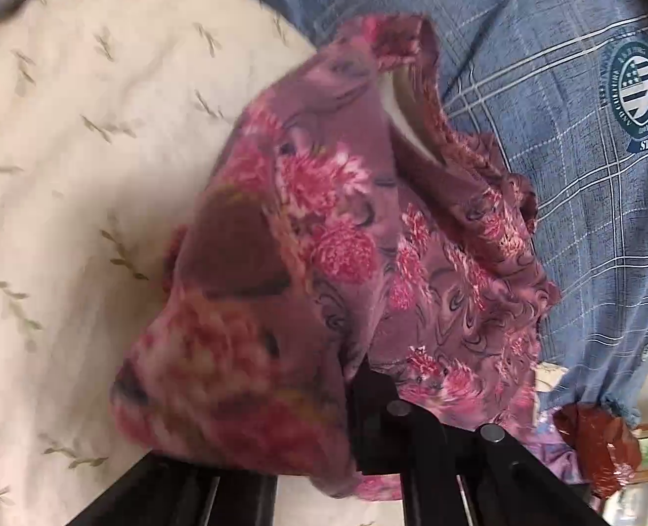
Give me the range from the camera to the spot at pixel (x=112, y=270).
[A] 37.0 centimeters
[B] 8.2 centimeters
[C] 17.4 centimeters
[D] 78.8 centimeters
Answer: B
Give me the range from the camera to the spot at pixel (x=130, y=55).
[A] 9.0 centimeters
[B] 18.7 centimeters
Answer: A
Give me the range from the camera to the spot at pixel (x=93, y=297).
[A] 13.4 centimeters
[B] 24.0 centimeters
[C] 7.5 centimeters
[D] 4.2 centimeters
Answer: C
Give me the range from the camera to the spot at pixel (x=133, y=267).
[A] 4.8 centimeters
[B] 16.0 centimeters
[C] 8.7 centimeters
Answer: C
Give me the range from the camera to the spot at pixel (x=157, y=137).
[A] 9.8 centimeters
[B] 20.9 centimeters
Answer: A
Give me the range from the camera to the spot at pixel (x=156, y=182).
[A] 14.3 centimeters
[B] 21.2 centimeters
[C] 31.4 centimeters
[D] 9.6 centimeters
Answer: D
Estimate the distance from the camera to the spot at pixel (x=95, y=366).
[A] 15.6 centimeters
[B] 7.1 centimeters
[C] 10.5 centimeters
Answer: B
